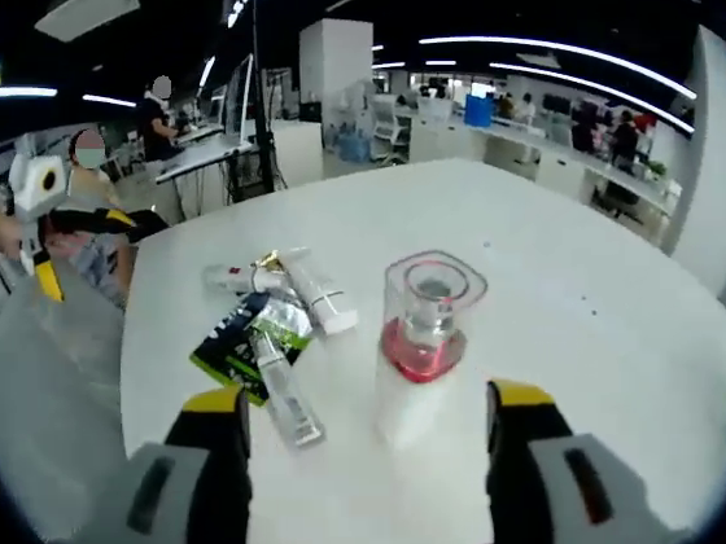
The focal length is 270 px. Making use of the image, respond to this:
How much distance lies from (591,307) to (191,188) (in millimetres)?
2119

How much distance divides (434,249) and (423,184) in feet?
1.099

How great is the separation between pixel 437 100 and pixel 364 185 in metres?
2.557

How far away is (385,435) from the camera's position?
0.196 m

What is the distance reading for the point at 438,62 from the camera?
13.861ft

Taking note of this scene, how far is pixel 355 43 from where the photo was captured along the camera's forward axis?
11.247 feet

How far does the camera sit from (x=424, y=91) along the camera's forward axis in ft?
13.971

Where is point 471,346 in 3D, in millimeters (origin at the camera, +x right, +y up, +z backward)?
(118, -82, -273)

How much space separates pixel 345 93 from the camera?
3743 millimetres

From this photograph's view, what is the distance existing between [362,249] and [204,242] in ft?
1.023

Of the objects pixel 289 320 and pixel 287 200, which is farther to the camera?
pixel 287 200

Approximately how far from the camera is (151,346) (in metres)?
0.261

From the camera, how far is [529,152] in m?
3.706

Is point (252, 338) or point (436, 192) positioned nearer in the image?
point (252, 338)

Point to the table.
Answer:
[603,385]

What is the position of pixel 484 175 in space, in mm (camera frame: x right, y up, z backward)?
(409, 326, -812)

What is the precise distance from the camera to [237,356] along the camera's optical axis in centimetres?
25.9

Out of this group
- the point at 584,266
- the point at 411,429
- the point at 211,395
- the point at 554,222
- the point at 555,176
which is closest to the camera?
the point at 211,395
